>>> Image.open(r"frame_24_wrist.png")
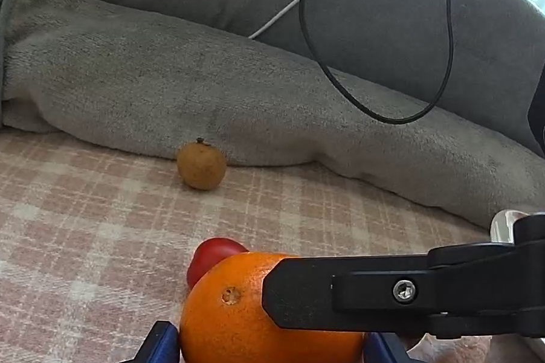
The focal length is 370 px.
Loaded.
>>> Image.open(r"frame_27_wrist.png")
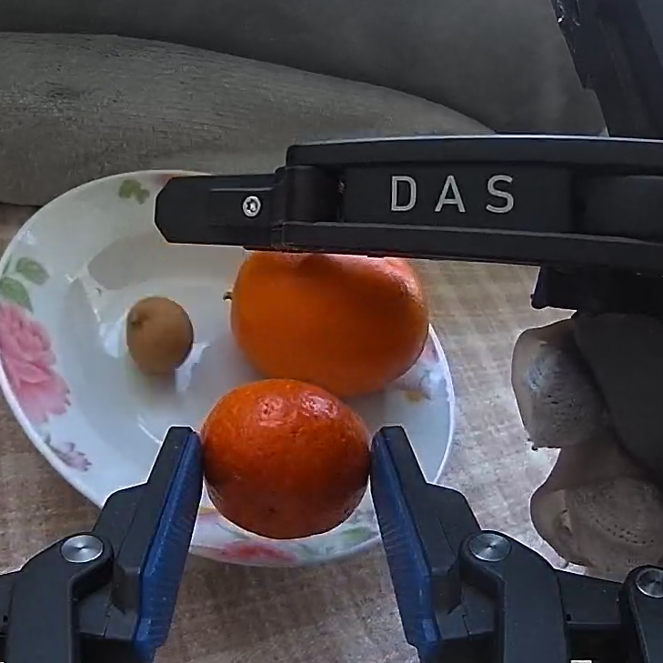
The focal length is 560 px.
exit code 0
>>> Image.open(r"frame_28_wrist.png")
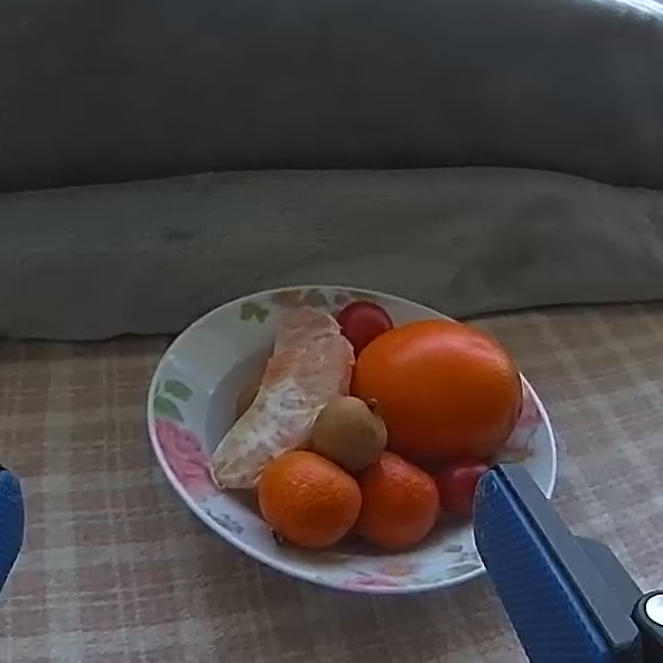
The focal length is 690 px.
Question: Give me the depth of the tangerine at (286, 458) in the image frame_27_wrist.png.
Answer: Roughly 104 millimetres.

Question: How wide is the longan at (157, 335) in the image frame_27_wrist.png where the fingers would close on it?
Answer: About 25 millimetres, judging by the image.

